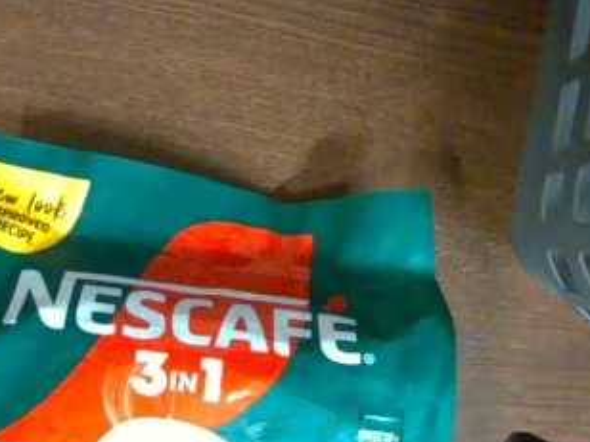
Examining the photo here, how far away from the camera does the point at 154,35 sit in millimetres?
277

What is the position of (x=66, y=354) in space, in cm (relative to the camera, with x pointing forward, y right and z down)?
(20.2, -7.8, 4.6)

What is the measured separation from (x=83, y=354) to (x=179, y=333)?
3.4 cm

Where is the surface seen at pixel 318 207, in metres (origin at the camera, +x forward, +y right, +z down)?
(0.274, 0.009, -0.005)

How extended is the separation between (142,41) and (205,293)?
0.402 ft

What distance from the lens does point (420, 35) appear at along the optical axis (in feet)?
0.989

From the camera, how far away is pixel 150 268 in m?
0.237

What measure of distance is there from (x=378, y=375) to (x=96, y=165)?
0.446ft

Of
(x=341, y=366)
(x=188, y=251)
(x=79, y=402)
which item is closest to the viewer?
(x=79, y=402)

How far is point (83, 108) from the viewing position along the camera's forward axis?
27.0cm

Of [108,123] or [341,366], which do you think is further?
[108,123]

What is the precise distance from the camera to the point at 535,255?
0.918 feet

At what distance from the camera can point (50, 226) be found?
0.238 metres

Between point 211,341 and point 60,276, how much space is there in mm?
62

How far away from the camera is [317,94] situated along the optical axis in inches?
11.45

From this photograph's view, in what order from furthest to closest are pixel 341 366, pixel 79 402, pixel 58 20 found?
pixel 58 20 → pixel 341 366 → pixel 79 402

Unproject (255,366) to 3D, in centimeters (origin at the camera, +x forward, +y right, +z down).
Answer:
(21.3, -1.4, 5.0)

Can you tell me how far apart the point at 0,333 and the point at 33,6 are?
0.152 m

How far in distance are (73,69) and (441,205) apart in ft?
0.584

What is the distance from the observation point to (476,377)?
0.301 m

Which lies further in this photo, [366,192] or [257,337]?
[366,192]

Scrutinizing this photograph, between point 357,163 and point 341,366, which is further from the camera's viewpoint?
point 357,163

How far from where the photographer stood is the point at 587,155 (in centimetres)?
23.6
